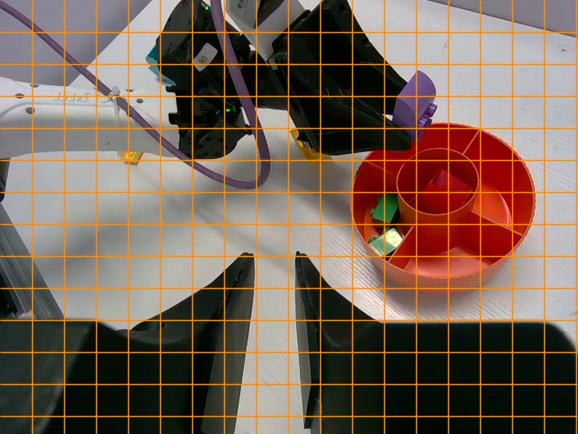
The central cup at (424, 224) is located 0.185 m from the end effector's fingertips.
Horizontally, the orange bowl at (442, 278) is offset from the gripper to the right.
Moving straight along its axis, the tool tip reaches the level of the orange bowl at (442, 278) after 0.062 m.
